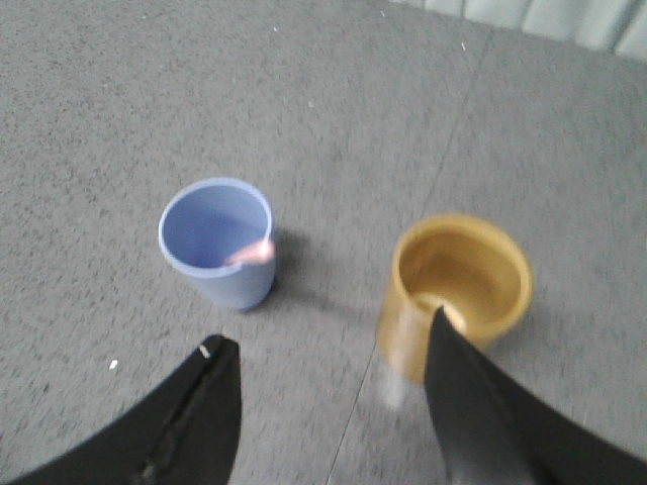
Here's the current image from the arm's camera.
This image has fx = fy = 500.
Prompt: Please estimate how far the cup at x=457, y=263 lies ahead of the gripper tips along its pointing axis.
Response: 22.7 cm

Prompt: In which lateral direction, left or right, does the cup at x=457, y=263 sit relative to the gripper?
Response: right

